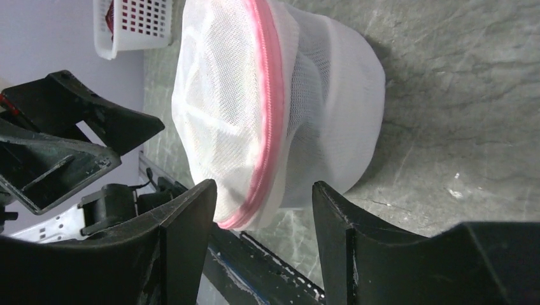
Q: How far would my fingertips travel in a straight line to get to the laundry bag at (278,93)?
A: 5.3 centimetres
